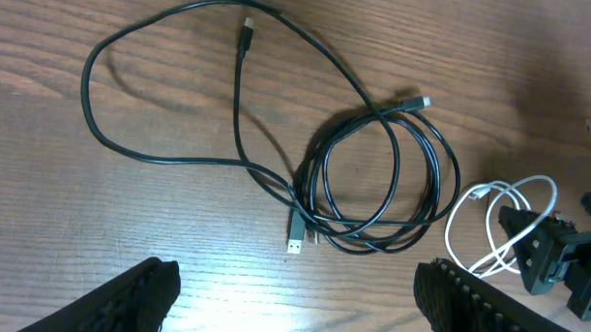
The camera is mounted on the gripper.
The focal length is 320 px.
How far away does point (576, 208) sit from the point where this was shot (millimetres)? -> 377 millimetres
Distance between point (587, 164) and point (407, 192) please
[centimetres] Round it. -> 25 centimetres
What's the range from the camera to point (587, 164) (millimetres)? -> 377 millimetres
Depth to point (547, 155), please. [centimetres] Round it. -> 36 centimetres
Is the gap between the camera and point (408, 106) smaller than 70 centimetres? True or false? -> true
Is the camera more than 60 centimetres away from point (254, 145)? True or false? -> false
